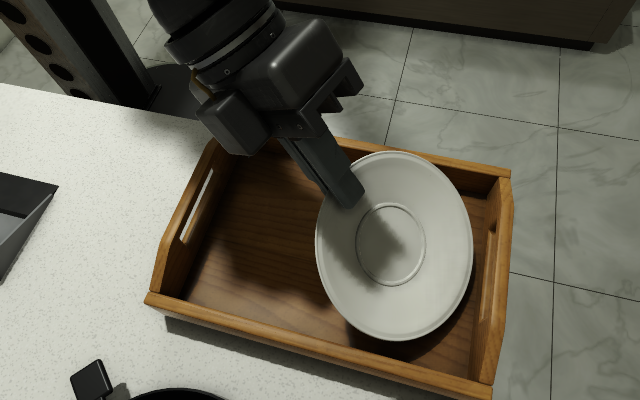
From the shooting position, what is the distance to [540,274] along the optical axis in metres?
1.29

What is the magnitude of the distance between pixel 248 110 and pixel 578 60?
73.39 inches

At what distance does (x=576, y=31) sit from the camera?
160.5 cm

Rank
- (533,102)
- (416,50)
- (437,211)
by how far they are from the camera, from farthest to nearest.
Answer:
(416,50), (533,102), (437,211)

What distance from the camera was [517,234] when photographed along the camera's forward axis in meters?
1.36

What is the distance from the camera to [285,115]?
0.23 metres

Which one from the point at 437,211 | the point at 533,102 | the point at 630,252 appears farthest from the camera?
the point at 533,102

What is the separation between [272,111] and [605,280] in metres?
1.39

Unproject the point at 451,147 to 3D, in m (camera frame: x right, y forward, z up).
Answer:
(0.479, 1.526, 0.191)

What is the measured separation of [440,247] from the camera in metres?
0.36

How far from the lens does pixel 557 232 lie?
135.1 centimetres

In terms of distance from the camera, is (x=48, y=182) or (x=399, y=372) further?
(x=48, y=182)

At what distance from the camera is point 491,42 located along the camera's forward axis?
175.5 centimetres

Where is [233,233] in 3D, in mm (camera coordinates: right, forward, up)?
(-85, 410, -33)

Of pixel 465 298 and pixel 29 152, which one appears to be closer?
pixel 465 298

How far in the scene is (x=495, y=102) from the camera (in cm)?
160.8

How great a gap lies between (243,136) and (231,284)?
0.609ft

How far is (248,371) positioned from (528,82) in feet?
5.48

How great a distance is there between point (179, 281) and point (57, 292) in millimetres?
128

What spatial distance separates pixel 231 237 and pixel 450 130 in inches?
52.01

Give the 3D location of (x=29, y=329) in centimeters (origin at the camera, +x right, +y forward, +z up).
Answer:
(-26.8, 38.7, -12.0)

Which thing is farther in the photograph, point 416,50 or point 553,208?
point 416,50

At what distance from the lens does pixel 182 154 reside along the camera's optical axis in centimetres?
46.9
